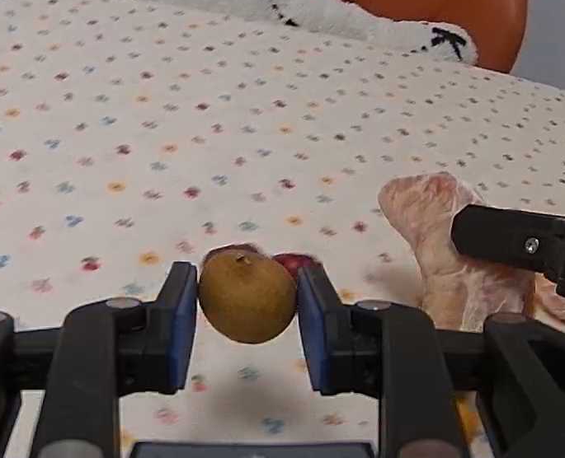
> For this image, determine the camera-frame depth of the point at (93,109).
approximately 32.9 cm
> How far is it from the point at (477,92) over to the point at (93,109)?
approximately 34.2 cm
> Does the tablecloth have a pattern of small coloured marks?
Yes, it is dotted with small coloured marks.
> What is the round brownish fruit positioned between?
It is between the two jaws of the gripper.
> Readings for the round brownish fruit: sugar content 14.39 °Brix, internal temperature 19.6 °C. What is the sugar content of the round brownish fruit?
Its sugar content is 14.39 °Brix.
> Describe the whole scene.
A black gripper reaches over a pale surface covered in small multicoloured marks, with a round brownish fruit between its jaws. Dark red round items sit just behind the fruit, and a pinkish, fleshy-looking object is on the right beside a black part. An orange object and a white fabric with black markings are at the far edge.
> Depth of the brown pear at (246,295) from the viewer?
approximately 15.0 cm
